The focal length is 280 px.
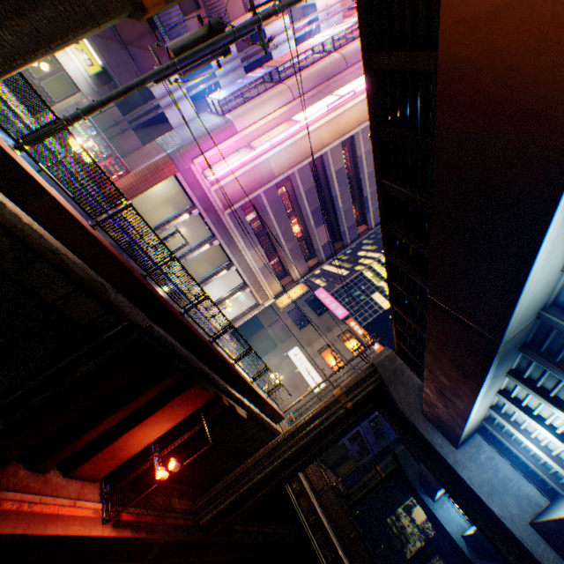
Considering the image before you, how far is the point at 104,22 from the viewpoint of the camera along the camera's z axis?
434 centimetres

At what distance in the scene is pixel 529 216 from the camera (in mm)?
4422

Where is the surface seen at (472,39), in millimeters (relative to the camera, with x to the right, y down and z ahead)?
(2504, -3186, 3701)

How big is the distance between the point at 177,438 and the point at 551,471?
15.2m

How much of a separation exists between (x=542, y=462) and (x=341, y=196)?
68.2ft

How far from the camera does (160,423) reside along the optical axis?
1195 cm

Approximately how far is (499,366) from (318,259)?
20.4m

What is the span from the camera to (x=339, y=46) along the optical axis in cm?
1966

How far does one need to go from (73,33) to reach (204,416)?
13406 millimetres

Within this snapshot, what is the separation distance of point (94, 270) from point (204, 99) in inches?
881

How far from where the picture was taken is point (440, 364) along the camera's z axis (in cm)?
1016

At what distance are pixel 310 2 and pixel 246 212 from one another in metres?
16.3

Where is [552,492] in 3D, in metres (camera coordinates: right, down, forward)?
(11.49, 8.91, 11.95)

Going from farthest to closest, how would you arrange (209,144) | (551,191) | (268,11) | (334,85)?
1. (334,85)
2. (209,144)
3. (268,11)
4. (551,191)

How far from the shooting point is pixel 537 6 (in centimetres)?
305

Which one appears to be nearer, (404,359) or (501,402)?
(501,402)

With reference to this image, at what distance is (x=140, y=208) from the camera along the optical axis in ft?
81.1

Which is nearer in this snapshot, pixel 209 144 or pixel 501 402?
pixel 501 402

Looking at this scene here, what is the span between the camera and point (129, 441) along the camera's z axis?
1157 centimetres

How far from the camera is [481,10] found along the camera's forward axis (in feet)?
11.3

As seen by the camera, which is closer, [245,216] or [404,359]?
[404,359]

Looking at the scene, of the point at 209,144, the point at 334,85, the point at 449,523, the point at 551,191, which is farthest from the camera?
the point at 449,523

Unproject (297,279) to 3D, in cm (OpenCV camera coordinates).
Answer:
(152, -22, 2784)
